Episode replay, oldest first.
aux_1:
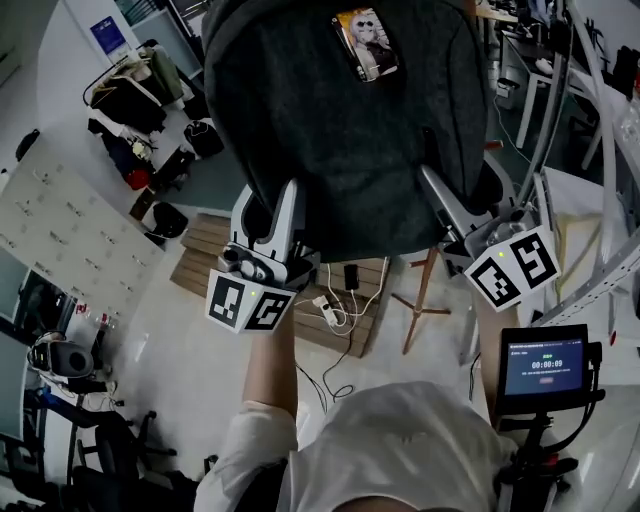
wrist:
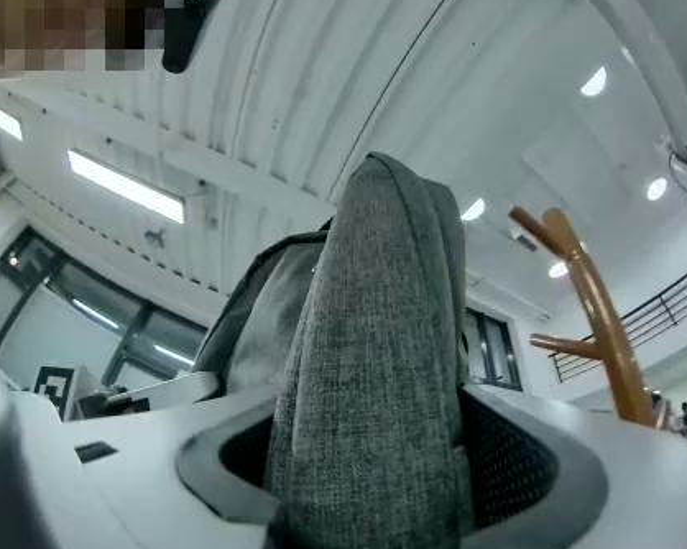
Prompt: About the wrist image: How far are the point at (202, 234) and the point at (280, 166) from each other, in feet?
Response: 4.2 feet

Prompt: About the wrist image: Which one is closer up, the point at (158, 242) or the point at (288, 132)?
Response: the point at (288, 132)

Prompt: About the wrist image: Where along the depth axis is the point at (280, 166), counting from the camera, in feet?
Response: 5.9 feet

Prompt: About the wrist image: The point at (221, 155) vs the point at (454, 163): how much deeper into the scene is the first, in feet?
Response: 0.8 feet

